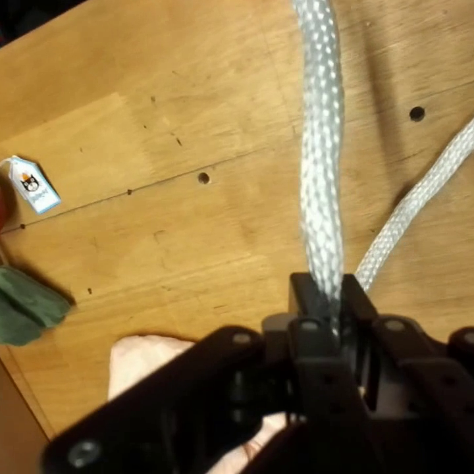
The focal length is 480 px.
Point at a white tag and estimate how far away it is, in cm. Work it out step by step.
Pixel: (31, 185)
Endpoints: (12, 156), (49, 209)
Apparent size = √((49 - 12)² + (209 - 156)²) = 65 px
True size ≈ 5.6 cm
Depth = focal length · true size / apparent size = 480 · 5.6 / 65 = 41.4 cm
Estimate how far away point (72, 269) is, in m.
0.466
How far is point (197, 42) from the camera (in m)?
0.347
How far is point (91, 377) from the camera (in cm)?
50.9
